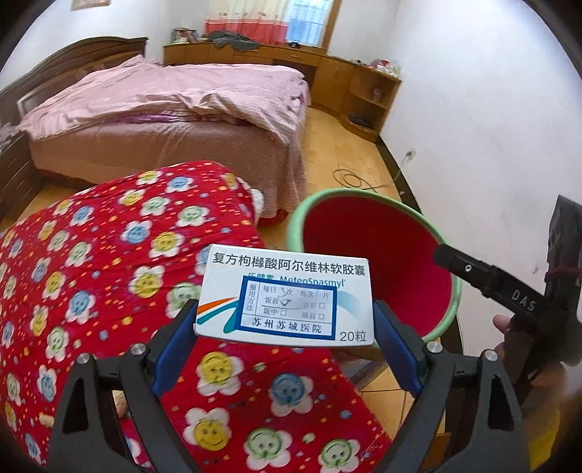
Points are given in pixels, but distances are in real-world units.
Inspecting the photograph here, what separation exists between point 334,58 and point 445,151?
202.7 cm

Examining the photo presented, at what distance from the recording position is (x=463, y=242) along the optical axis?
85.4 centimetres

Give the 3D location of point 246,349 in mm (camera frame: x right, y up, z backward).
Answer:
(-35, -90, -168)

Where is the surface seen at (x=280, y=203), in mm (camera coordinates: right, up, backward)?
(-33, 145, -875)

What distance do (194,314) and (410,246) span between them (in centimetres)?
35.0

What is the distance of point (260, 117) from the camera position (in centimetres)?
66.0

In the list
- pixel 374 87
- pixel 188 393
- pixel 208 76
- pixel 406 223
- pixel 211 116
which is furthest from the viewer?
pixel 374 87

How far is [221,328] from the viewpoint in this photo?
0.094m

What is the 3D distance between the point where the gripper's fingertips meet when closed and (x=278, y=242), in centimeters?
80.8

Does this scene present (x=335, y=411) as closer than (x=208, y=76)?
Yes

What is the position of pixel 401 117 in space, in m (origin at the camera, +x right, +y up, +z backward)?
(1.029, 1.122, -1.630)

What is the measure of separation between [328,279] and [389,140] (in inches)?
87.60

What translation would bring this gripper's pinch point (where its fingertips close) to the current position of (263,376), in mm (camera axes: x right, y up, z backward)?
(-20, -75, -25)

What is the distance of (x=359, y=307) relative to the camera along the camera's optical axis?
0.349 ft

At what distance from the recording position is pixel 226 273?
109 millimetres

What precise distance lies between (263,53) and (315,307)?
3.218 m

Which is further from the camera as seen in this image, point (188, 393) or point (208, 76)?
point (208, 76)

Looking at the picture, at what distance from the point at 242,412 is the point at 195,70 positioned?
206.0 centimetres

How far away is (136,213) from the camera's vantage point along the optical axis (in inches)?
9.43

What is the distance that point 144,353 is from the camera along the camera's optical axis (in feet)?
0.208

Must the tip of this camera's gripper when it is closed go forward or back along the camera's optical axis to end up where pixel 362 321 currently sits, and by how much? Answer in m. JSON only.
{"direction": "back", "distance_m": 0.028}

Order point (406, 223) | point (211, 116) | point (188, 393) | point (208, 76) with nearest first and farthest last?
1. point (188, 393)
2. point (406, 223)
3. point (211, 116)
4. point (208, 76)

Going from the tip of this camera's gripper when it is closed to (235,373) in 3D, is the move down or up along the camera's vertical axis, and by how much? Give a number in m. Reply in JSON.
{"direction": "down", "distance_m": 0.072}

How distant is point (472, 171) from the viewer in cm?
81.0

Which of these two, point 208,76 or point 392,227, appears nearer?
point 392,227

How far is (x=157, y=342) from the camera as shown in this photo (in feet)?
0.233

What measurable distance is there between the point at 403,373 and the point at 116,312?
0.227 meters
